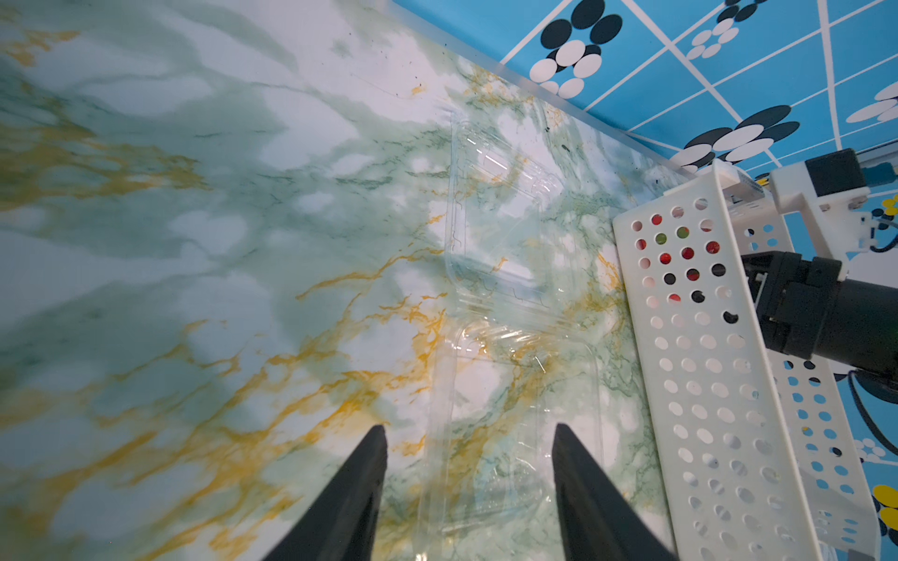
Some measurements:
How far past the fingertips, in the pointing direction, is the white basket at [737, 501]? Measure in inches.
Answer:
Around 2.1 in
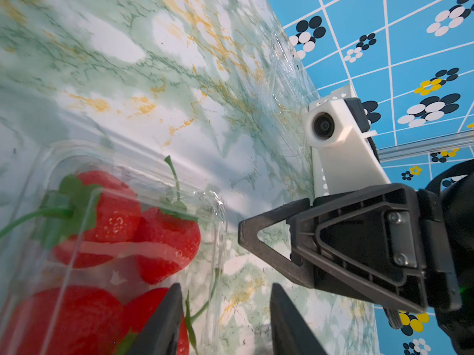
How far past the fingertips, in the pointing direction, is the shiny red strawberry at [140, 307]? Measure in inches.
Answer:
Around 0.4 in
